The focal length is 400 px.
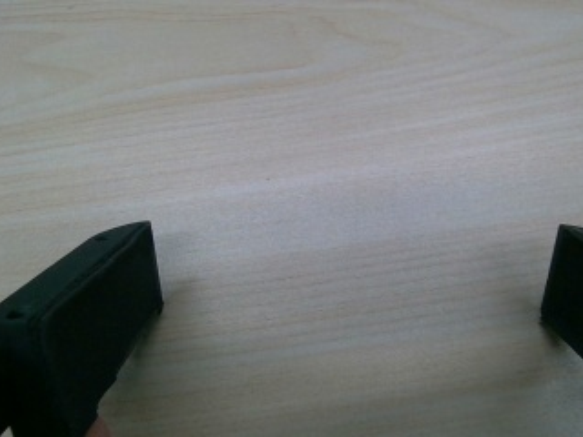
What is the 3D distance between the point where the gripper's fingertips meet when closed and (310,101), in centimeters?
4.9

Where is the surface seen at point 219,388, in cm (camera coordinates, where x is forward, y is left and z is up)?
(9.2, 1.6, -3.9)

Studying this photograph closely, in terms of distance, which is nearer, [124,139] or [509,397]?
[509,397]

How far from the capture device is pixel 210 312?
0.327ft

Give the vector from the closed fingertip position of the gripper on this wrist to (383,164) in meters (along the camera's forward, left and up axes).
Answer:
(0.003, -0.011, 0.023)

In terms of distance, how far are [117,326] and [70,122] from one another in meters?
0.082

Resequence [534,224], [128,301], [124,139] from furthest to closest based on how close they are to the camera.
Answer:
1. [124,139]
2. [534,224]
3. [128,301]

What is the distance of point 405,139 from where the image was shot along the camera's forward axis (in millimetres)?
119

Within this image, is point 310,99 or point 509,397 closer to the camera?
point 509,397

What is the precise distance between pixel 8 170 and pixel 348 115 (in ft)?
0.340

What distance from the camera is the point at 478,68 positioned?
0.426 ft

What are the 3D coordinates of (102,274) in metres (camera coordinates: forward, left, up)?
(0.071, 0.033, -0.010)

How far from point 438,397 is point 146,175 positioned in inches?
3.84

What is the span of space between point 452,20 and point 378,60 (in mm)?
35

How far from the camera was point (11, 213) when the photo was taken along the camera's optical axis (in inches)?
4.54

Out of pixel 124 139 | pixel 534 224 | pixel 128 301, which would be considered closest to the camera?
pixel 128 301

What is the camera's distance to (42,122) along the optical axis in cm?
12.9

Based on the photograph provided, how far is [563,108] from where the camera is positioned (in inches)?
4.76

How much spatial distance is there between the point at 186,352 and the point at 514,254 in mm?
87

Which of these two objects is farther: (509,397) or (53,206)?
(53,206)

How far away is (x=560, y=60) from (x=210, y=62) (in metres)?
0.120

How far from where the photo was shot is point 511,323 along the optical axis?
0.307 feet

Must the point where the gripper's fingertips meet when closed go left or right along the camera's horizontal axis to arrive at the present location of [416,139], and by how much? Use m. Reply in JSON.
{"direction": "right", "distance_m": 0.022}

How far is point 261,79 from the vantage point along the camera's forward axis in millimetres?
132

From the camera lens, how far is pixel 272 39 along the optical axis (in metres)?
0.140

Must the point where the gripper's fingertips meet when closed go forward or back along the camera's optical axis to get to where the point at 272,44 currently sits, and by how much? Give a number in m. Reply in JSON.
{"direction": "forward", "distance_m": 0.026}

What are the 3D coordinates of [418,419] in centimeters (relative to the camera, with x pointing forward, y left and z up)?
(8.6, -2.8, -4.5)
